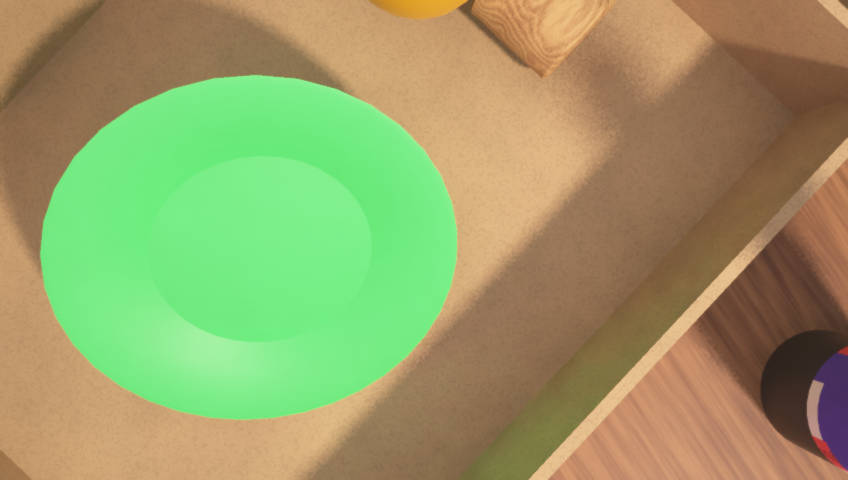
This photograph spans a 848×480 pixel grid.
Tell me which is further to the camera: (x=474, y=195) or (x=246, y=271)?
(x=474, y=195)

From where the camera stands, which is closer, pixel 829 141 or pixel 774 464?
pixel 829 141

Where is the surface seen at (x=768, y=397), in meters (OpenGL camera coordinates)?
(0.167, -0.077, -0.319)

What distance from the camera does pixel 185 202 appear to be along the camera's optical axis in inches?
10.48

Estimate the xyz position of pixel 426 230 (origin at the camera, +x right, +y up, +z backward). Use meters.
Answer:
(0.001, 0.004, -0.290)

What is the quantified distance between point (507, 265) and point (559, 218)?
0.035 meters

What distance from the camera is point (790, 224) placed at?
327 mm

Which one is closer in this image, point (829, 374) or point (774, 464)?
point (829, 374)

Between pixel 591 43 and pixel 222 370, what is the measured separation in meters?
0.238

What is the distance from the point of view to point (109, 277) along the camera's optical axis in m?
0.267

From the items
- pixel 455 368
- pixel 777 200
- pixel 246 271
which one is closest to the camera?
pixel 777 200

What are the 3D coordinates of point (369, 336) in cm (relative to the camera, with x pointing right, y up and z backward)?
(-2.6, -4.6, -31.5)

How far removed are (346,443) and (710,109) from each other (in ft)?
0.802

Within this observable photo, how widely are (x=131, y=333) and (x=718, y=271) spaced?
24.4cm

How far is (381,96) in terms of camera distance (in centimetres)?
32.5

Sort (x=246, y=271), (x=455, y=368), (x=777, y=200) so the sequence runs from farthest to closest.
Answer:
(x=455, y=368) → (x=246, y=271) → (x=777, y=200)

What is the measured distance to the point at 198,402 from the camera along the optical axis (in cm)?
30.4

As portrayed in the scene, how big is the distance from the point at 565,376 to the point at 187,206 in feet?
0.608

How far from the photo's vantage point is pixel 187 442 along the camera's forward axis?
323 millimetres

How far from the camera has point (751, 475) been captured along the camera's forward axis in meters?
0.326

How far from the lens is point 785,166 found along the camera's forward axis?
0.284 metres

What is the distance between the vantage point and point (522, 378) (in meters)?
0.324

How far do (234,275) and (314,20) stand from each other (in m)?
0.133
